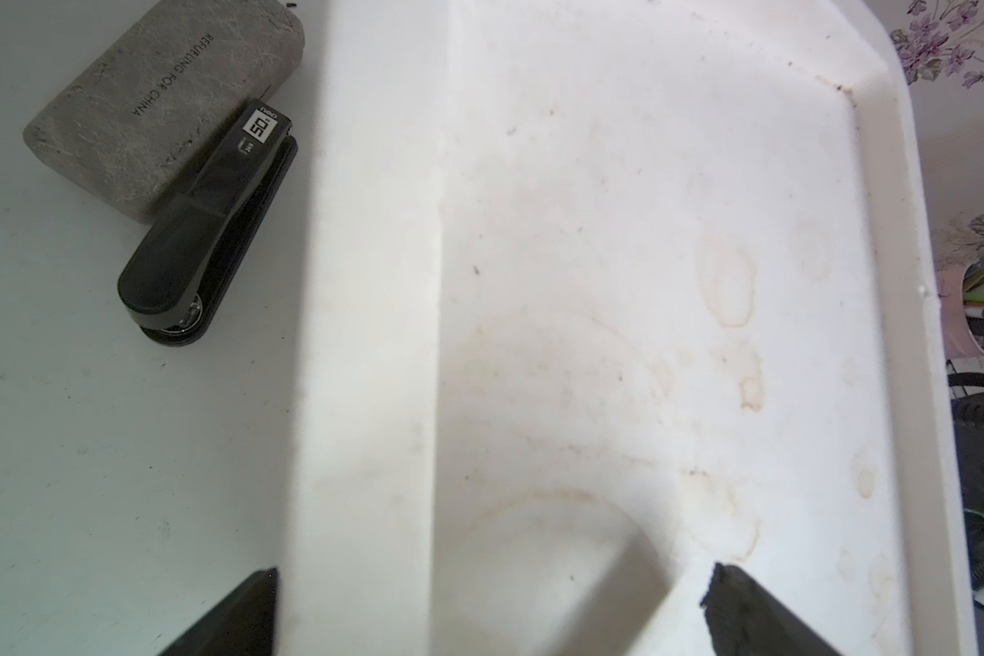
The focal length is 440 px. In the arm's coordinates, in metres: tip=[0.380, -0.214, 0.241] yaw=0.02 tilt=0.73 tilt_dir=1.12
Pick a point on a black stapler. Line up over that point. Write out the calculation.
Black stapler: pixel (176, 277)
Going straight down, the gripper lands at: (500, 591)
Offset right in the picture ≈ -0.113 m
Offset up in the picture ≈ 0.105 m
Picture right, in the arm's axes = (cos(yaw), sin(yaw)) = (cos(0.02), sin(0.02)) = (1.000, 0.020)
Picture up, in the arm's axes = (-sin(yaw), cos(yaw)) = (-0.020, 1.000)
Move = offset right × picture right + offset up × picture up = -0.113 × (1.000, 0.020) + 0.105 × (-0.020, 1.000) = (-0.115, 0.103) m
Goal = tip + move = (0.380, -0.214) + (-0.115, 0.103) = (0.265, -0.111) m
Length of the move = √((-0.115)² + 0.103²) = 0.154 m
Lined up to begin with (within 0.02 m)? 0.154 ≥ 0.02, so no
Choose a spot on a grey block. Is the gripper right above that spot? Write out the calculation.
Grey block: pixel (128, 131)
Going straight down, the gripper lands at: (500, 591)
Offset right in the picture ≈ -0.149 m
Offset up in the picture ≈ 0.188 m
Picture right, in the arm's axes = (cos(yaw), sin(yaw)) = (cos(0.02), sin(0.02)) = (1.000, 0.020)
Picture up, in the arm's axes = (-sin(yaw), cos(yaw)) = (-0.020, 1.000)
Move = offset right × picture right + offset up × picture up = -0.149 × (1.000, 0.020) + 0.188 × (-0.020, 1.000) = (-0.153, 0.185) m
Goal = tip + move = (0.380, -0.214) + (-0.153, 0.185) = (0.227, -0.029) m
Length of the move = √((-0.153)² + 0.185²) = 0.240 m
Lined up (within 0.02 m)? 0.240 ≥ 0.02, so no
